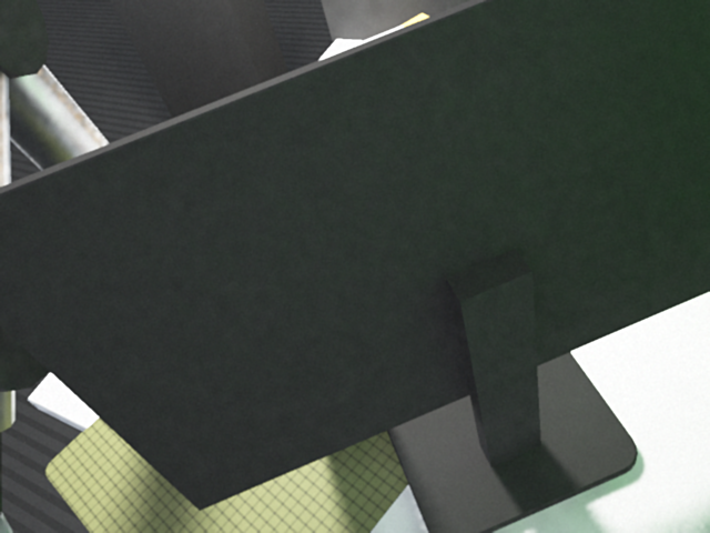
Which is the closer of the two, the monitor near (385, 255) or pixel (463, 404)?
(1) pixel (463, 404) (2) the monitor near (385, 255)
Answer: (2) the monitor near (385, 255)
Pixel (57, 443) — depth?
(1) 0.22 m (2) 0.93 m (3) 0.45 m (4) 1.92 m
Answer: (4) 1.92 m
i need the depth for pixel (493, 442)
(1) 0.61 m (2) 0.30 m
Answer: (1) 0.61 m
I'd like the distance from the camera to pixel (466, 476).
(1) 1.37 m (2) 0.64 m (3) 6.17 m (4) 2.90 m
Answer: (2) 0.64 m
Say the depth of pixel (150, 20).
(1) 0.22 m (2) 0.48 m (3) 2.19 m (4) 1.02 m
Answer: (3) 2.19 m
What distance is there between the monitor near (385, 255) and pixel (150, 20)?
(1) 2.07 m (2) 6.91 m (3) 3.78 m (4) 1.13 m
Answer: (1) 2.07 m
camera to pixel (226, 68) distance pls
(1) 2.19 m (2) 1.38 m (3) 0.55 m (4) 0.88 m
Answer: (1) 2.19 m
